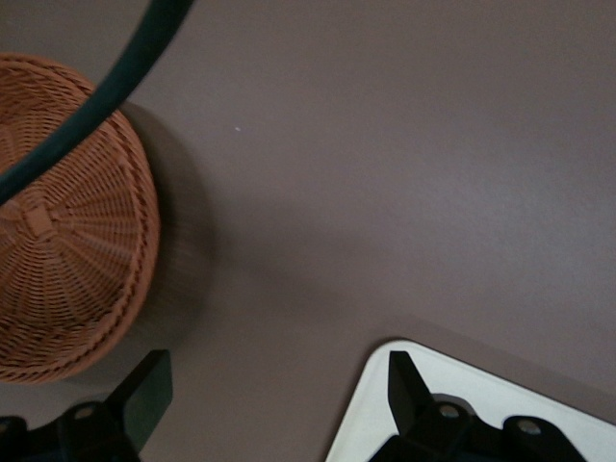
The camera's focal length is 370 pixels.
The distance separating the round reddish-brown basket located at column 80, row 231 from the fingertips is two hundred ninety-one millimetres.
